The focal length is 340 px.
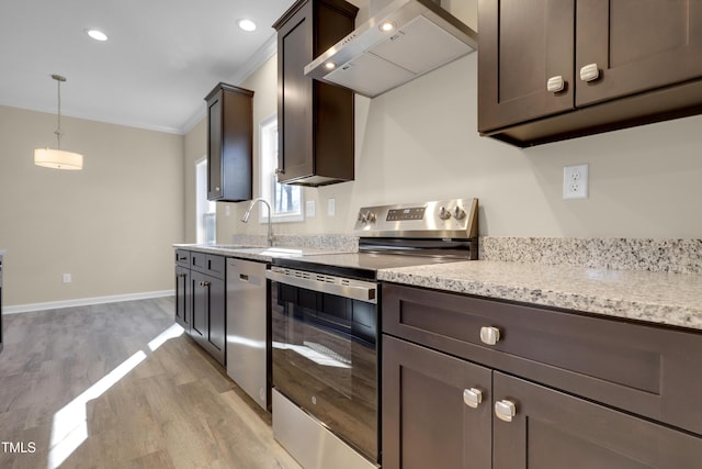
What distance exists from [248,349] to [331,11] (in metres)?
2.10

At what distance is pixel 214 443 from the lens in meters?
1.65

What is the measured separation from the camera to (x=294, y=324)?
154cm

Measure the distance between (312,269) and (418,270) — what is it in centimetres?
51

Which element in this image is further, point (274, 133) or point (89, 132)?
point (89, 132)

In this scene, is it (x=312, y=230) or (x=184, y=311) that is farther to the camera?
(x=184, y=311)

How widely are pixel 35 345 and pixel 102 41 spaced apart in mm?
2798

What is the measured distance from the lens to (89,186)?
480 centimetres

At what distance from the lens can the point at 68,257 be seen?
4660mm

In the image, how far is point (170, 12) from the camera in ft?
8.45

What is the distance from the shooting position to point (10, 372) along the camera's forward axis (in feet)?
8.09

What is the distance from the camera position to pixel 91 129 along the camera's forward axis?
15.8 feet

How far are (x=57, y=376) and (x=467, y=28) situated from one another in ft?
11.0

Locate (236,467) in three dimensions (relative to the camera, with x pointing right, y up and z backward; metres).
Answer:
(-0.50, -1.02, -1.49)

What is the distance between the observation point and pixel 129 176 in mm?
5137

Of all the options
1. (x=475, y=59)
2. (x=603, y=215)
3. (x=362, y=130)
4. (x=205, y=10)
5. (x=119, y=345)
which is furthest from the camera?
(x=119, y=345)

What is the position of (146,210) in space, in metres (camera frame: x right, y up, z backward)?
(-3.21, 0.38, -5.29)

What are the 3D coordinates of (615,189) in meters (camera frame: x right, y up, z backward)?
(0.86, 0.15, -1.10)

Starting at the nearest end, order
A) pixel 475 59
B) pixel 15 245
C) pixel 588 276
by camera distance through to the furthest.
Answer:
pixel 588 276, pixel 475 59, pixel 15 245

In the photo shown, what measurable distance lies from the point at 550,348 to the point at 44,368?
3394mm

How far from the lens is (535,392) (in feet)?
2.34

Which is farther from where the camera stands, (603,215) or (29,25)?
(29,25)

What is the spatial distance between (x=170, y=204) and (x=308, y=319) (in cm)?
497
